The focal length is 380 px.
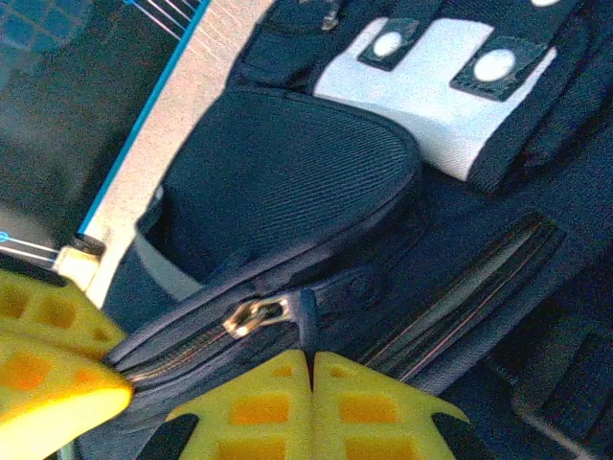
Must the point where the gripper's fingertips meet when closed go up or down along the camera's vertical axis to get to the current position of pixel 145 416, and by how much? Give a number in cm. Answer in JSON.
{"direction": "down", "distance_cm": 2.5}

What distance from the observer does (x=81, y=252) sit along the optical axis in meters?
0.497

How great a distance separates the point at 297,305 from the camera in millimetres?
105

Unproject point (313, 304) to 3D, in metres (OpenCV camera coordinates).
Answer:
(0.001, 0.018, 0.097)

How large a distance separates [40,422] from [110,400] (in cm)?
1.8

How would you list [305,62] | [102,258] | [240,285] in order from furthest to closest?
[102,258] → [305,62] → [240,285]

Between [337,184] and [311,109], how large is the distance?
50mm

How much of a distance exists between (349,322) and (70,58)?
25.69 inches

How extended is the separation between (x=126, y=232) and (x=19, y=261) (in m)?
0.402

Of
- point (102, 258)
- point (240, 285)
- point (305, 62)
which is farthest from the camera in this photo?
point (102, 258)

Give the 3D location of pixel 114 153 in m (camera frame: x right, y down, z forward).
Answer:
(-0.339, -0.140, 0.652)

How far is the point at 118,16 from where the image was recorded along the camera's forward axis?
0.579 meters

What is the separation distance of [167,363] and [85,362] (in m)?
0.023

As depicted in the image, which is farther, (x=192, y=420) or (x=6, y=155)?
(x=6, y=155)

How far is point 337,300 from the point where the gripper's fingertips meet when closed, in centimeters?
2.6

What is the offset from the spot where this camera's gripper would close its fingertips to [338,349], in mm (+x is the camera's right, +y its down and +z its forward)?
(8, 2, 25)

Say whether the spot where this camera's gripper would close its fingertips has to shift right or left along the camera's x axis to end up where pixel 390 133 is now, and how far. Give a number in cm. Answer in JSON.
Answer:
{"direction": "right", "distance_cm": 2.9}

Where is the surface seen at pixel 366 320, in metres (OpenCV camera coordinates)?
(0.019, 0.028, 0.120)

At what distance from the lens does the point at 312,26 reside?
233 millimetres

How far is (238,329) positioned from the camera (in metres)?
0.109

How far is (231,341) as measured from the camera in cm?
11.2

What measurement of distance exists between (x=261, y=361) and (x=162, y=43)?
0.669 meters

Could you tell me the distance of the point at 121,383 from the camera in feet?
0.372

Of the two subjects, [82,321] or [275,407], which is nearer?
[275,407]

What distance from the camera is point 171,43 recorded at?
2.087ft

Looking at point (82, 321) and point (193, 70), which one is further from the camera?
point (193, 70)

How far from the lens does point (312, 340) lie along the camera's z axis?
8.9 centimetres
